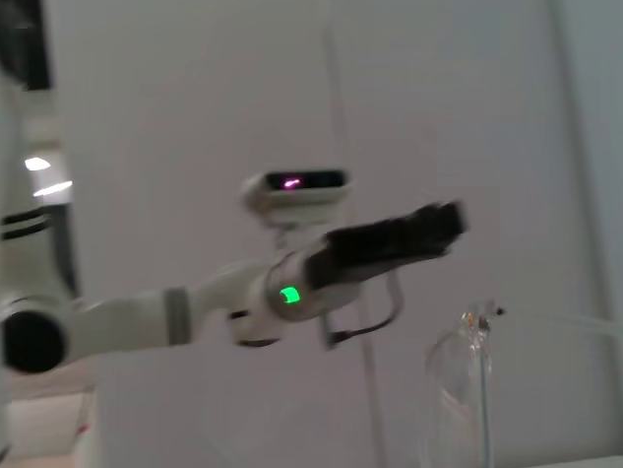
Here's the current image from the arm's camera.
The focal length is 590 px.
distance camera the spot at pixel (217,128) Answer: ~88 centimeters
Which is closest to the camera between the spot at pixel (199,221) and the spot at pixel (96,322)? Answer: the spot at pixel (96,322)
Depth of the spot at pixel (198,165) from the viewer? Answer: ~87 centimeters
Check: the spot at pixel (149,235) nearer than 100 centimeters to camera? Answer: yes
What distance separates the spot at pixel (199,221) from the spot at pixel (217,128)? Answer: ~14 centimeters
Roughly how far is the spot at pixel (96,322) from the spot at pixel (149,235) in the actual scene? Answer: ~32 centimeters
